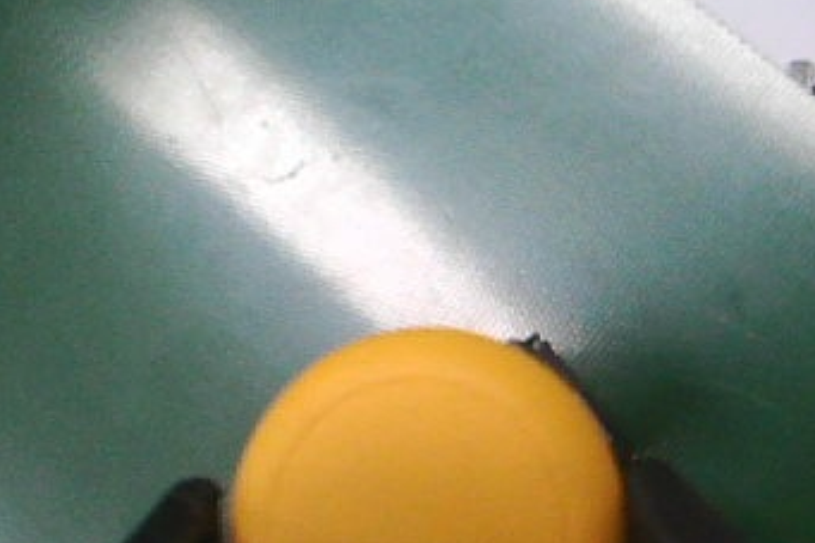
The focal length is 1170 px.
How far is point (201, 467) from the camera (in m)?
0.190
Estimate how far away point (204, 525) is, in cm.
10.0
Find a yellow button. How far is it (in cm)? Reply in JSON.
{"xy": [431, 501], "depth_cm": 10.8}
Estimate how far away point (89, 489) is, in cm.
19.1
